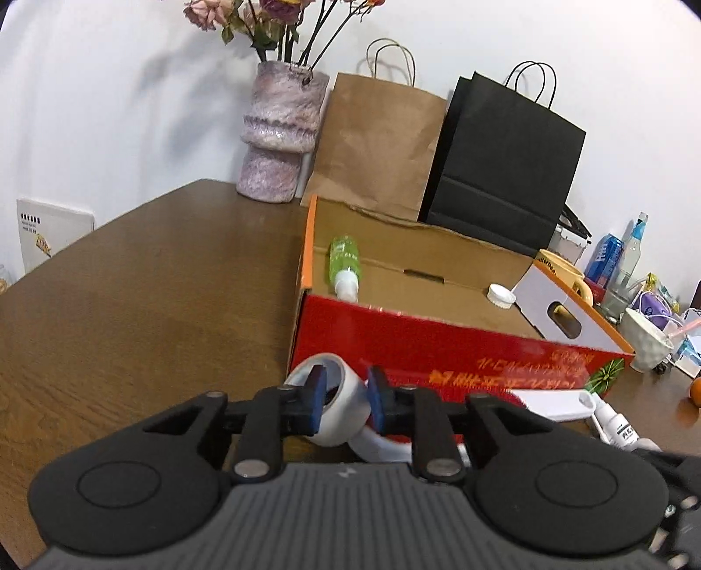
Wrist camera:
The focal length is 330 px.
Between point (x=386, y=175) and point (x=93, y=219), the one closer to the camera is point (x=386, y=175).
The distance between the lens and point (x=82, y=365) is 153 mm.
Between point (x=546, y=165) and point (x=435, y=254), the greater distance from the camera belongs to point (x=546, y=165).
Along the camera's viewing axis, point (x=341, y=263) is 323 mm out.
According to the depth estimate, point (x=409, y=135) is 517 mm from the camera.
